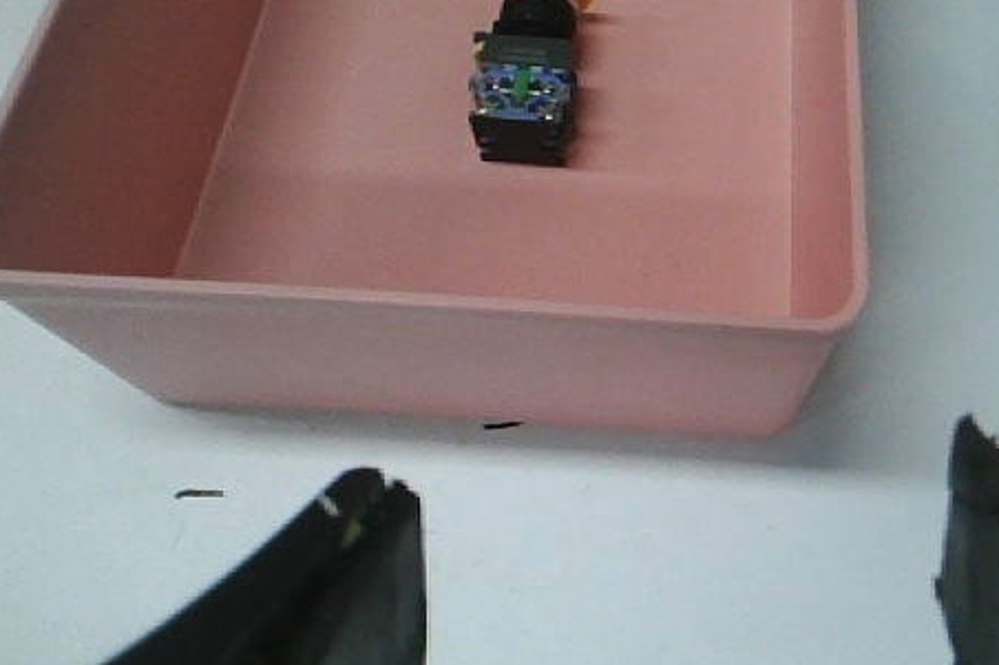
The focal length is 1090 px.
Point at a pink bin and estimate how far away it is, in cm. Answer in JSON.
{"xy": [230, 188], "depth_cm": 39.9}
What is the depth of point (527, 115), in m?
0.383
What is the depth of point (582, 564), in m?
0.335
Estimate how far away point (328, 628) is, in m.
0.089
